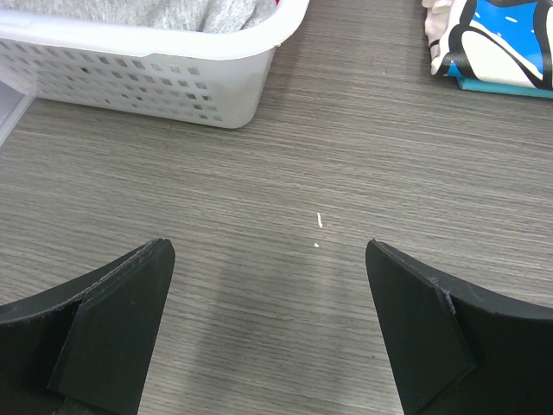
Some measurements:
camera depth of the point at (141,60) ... 6.9 in.
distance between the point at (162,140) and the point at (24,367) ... 8.2 in.
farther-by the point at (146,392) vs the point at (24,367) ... 4.5 in.
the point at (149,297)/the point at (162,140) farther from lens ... The point at (162,140).
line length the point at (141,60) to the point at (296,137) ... 4.5 in.
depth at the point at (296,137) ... 9.8 in.
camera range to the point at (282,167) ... 9.4 in.
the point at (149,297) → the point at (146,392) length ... 3.4 in.
